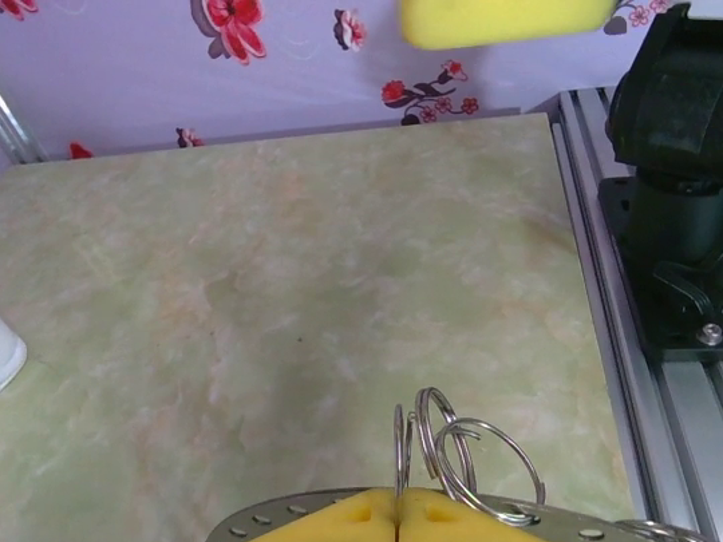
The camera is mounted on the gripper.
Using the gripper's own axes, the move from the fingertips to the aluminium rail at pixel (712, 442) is 162 mm right, 113 mm down and 138 mm forward.
